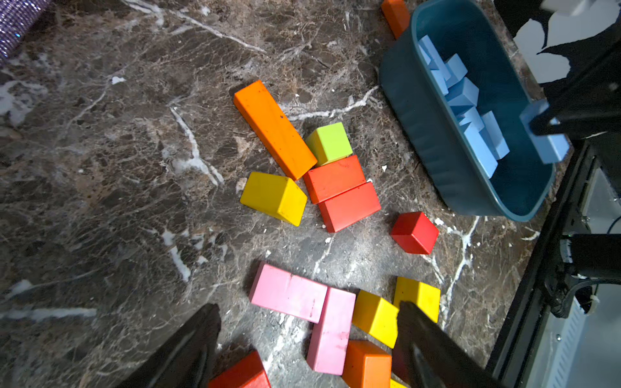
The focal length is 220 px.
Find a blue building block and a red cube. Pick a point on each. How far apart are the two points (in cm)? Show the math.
Blue building block: at (492, 136), depth: about 27.8 cm
Red cube: at (415, 233), depth: about 21.4 cm
Difference in the image plane: about 16.8 cm
Depth difference = 27.8 - 21.4 = 6.4 cm
Distance = sqrt(difference in the image plane^2 + depth difference^2) = sqrt(16.8^2 + 6.4^2) = 18.0 cm
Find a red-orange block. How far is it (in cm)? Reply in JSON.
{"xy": [337, 177], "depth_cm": 20.9}
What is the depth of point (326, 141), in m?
0.195
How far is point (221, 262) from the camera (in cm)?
17.3
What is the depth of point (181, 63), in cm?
18.7
